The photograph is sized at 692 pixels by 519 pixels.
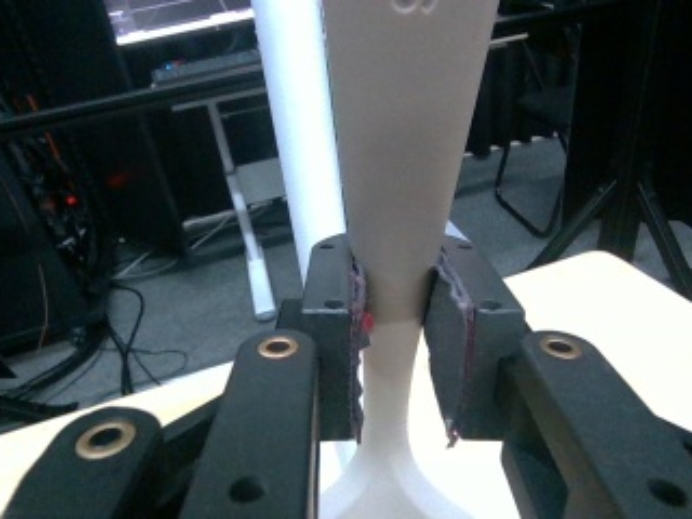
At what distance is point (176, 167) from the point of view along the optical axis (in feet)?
6.015

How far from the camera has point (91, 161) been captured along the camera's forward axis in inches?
66.24

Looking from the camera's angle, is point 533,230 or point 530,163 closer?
point 533,230

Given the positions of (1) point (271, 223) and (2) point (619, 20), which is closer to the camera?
(2) point (619, 20)

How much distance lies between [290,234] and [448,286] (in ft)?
5.815

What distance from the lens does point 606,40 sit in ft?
3.792

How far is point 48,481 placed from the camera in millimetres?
52

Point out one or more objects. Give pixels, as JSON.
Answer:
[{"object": "white pole", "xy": [295, 130]}]

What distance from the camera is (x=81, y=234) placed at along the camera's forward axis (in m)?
1.564

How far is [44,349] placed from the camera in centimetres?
145.6

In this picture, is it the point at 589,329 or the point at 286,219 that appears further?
the point at 286,219

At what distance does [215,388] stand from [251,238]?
116.4 cm

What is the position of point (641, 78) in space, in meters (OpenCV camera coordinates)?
(0.709, -0.434, 1.115)

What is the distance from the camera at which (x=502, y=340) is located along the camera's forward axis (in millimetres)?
77

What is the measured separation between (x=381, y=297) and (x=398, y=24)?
0.174 ft

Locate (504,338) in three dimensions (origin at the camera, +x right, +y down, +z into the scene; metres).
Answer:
(0.026, 0.013, 0.077)

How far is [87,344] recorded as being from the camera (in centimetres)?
140.8

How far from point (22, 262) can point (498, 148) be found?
1.928m
